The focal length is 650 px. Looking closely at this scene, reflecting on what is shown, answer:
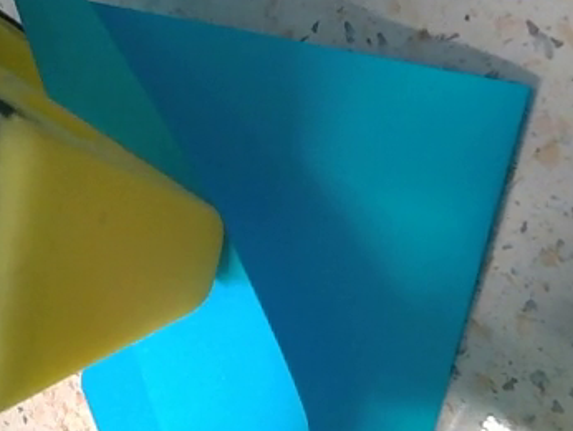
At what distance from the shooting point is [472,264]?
0.106m

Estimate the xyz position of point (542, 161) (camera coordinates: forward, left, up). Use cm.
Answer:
(10.1, -4.0, 0.8)

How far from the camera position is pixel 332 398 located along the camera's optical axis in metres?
0.118

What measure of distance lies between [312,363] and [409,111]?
49 mm

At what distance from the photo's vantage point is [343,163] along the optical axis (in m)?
0.115

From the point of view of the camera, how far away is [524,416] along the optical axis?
10.4 cm

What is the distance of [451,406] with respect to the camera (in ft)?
0.368

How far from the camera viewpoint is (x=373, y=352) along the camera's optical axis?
11.5 centimetres

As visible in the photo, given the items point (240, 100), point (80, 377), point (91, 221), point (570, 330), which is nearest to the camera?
point (91, 221)

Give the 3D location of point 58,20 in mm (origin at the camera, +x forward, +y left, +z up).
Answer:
(128, 44, 38)

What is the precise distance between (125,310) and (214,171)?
4.9 centimetres

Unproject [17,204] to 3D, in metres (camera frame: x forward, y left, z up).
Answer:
(0.068, 0.028, 0.001)

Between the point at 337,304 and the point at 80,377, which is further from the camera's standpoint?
the point at 80,377

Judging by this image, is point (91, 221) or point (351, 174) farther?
point (351, 174)

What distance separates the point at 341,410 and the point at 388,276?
27 millimetres

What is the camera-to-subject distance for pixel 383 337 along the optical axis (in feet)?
0.374

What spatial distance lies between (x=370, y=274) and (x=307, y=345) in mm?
19

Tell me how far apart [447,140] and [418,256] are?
0.020 meters

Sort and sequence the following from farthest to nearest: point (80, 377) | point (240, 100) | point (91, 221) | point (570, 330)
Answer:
point (80, 377), point (240, 100), point (570, 330), point (91, 221)

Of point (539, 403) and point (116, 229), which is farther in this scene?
point (539, 403)

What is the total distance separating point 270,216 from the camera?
0.405ft

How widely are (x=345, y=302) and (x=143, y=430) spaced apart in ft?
0.240

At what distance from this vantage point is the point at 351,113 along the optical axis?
11.4 cm
